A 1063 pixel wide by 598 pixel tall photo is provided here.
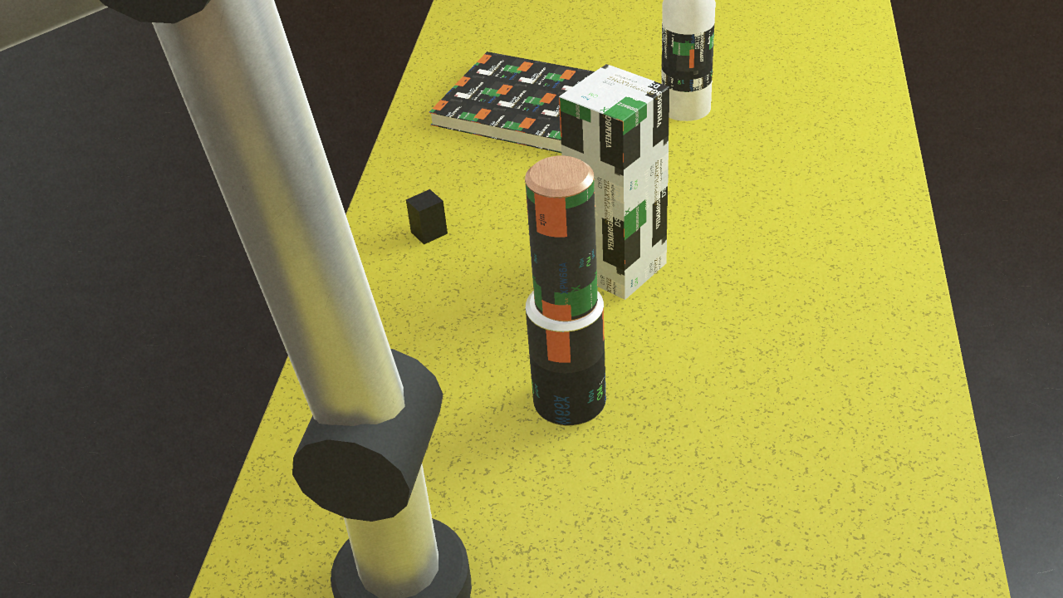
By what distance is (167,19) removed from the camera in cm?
57.5

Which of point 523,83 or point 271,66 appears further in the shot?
point 523,83

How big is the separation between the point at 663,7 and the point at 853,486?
61.8 centimetres

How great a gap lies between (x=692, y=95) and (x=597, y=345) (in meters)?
0.499

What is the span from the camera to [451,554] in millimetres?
920

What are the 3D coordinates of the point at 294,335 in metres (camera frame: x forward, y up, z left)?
(0.724, -0.022, 0.144)

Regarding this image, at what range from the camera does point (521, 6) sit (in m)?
1.673

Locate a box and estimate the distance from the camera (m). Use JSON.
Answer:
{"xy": [624, 169], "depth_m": 1.085}

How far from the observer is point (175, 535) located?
2.010 metres

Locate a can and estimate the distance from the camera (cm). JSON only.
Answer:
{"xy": [562, 237], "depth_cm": 92.2}

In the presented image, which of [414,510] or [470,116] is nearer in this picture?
[414,510]

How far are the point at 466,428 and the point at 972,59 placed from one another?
93.91 inches

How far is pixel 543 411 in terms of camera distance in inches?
41.66

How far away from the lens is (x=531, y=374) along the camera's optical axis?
1048 mm

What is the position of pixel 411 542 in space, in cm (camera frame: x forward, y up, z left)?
(85.8, -17.5, 8.6)

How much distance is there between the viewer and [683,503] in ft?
3.241

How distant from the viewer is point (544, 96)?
4.761ft

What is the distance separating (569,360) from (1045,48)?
2.494 m

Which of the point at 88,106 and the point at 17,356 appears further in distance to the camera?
the point at 88,106
